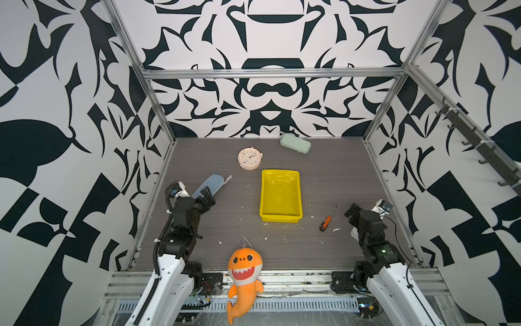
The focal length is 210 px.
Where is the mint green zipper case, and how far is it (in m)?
(302, 146), 1.174 m
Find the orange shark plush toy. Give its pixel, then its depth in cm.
(245, 264), 71.6 cm
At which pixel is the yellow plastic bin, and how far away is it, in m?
(280, 197), 0.994 m
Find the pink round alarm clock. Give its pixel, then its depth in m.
(250, 158), 1.102 m
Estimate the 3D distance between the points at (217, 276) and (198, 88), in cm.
84.5
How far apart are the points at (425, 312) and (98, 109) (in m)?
1.108
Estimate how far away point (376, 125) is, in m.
1.176
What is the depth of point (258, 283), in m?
0.710
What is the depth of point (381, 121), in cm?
115.4
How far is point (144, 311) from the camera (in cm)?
43.8
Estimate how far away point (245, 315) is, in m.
0.694
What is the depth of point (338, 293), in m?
0.730
